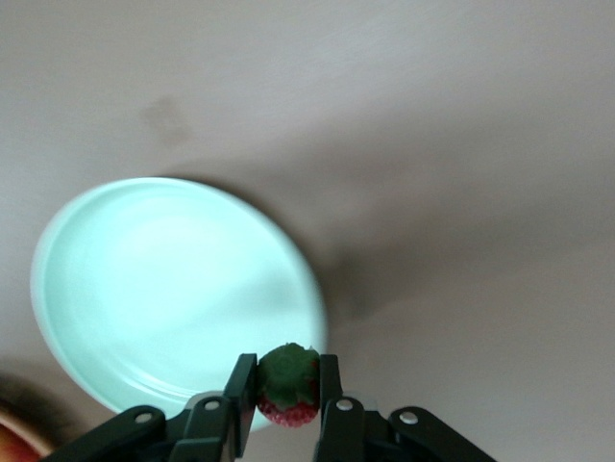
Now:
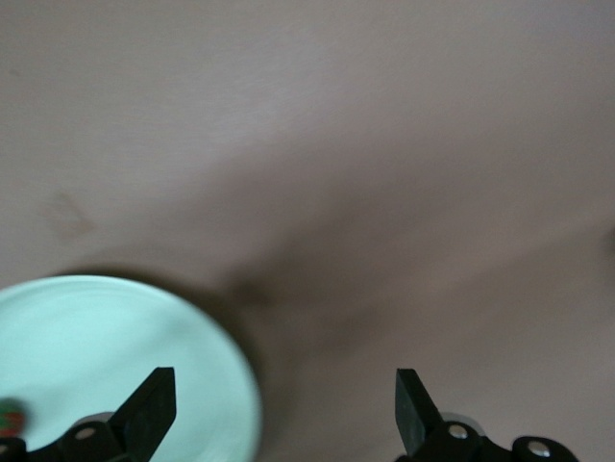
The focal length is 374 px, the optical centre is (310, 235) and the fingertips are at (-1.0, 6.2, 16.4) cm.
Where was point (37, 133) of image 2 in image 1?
[149, 34]
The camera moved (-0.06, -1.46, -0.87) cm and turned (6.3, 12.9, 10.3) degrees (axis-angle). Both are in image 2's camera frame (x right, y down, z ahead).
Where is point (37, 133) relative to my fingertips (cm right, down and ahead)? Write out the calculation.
In image 1: (149, 34)
Lens distortion: small
Corrected for the turn = (149, 34) rotated by (-6.3, -12.9, -10.3) degrees = (14, 102)
Disparity in y = 102 - 133 = -31 px
Pixels from centre = 102 - 235 = -133 px
Depth = (focal length * move down - pixels from centre * move ahead) / disparity = (374 * (-1.46) - (-133) * (-0.87)) / (-31) = (-546.04 - 115.71) / (-31) = -661.75 / (-31) = 21.3 cm
Right of the camera ≈ -15.7 cm
Down from the camera ≈ -5.9 cm
From the fingertips = (right, down, depth) - fingertips = (-15.7, -5.9, 21.3) - (-1.0, 6.2, 16.4) = (-14.7, -12.1, 4.9) cm
If I closed now, would that point be between the fingertips? no
